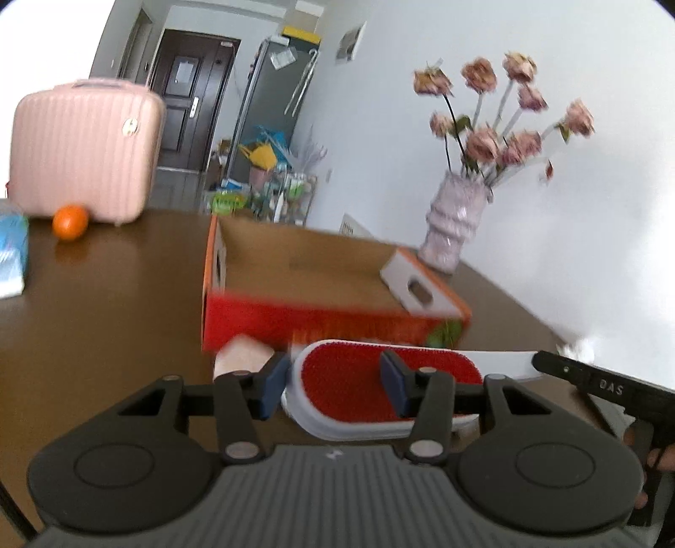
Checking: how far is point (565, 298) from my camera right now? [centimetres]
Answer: Roughly 63.2 centimetres from the viewpoint.
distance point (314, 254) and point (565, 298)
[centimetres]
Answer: Around 61.9 centimetres, point to point.
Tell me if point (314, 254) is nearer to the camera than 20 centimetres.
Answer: no
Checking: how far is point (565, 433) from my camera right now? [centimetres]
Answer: The depth is 5.4 centimetres.
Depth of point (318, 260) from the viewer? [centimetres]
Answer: The depth is 52.9 centimetres.
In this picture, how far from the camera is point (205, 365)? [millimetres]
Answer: The camera is 272 millimetres from point (205, 365).
